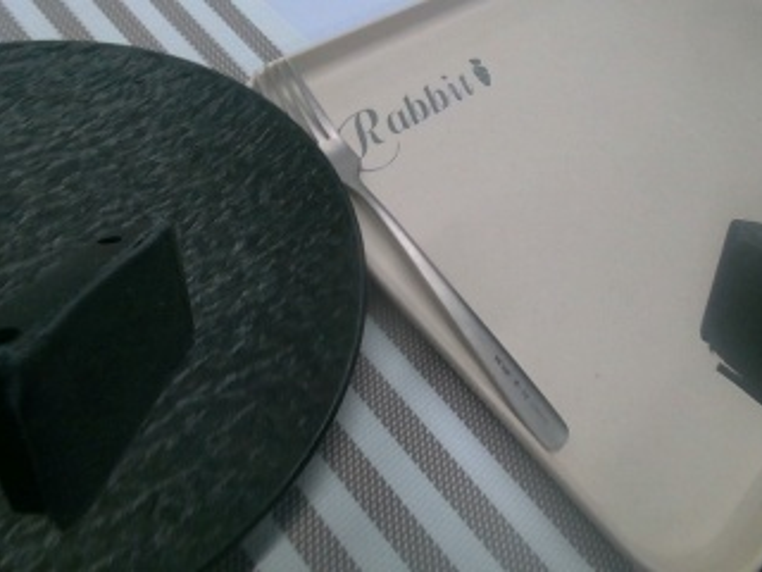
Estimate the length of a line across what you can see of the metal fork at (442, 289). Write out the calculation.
Real size ≈ 19.7 cm
Opposite edges: (267, 70), (565, 442)
Size in the image = √((565 - 267)² + (442 - 70)²) = 477 px
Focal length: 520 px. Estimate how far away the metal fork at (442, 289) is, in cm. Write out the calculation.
Distance from the camera = focal length · real size / size in the image = 520 · 19.7 / 477 = 21.5 cm
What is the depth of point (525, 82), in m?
0.266
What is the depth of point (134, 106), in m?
0.203
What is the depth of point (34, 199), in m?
0.183
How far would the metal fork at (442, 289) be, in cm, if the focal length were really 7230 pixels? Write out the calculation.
Distance from the camera = focal length · real size / size in the image = 7230 · 19.7 / 477 = 298.6 cm
